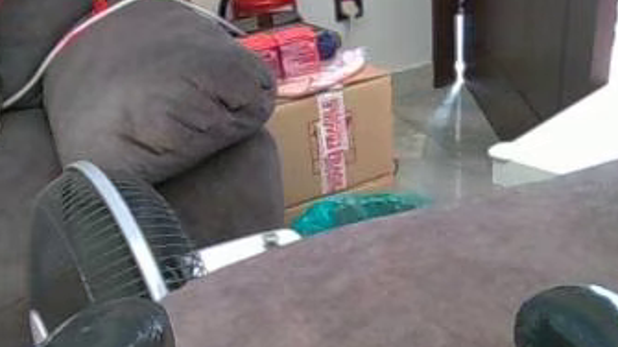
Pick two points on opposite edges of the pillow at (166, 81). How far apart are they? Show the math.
Actual size ≈ 25.4 cm
Endpoints: (55, 141), (235, 44)
Apparent size = √((235 − 55)² + (141 − 44)²) = 204 px
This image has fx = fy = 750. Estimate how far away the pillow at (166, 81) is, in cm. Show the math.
Distance from the camera = focal length × actual size ÷ apparent size = 750 × 25.4 ÷ 204 = 93.4 cm
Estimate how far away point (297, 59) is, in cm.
117.3
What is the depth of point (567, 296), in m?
0.10
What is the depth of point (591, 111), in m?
1.13
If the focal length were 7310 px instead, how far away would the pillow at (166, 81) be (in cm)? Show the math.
Distance from the camera = focal length × actual size ÷ apparent size = 7310 × 25.4 ÷ 204 = 910.2 cm
